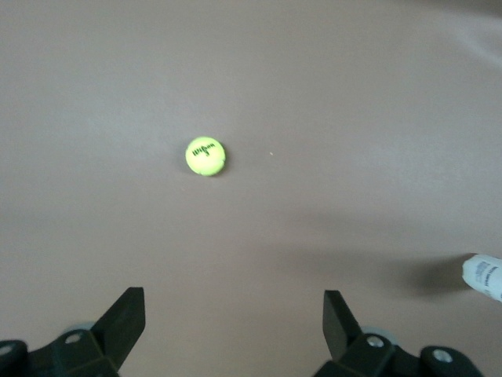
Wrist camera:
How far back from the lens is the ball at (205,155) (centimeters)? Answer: 52 centimeters
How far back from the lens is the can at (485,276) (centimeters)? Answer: 54 centimeters
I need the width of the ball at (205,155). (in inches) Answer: 3 inches
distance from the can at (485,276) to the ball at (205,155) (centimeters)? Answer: 54 centimeters
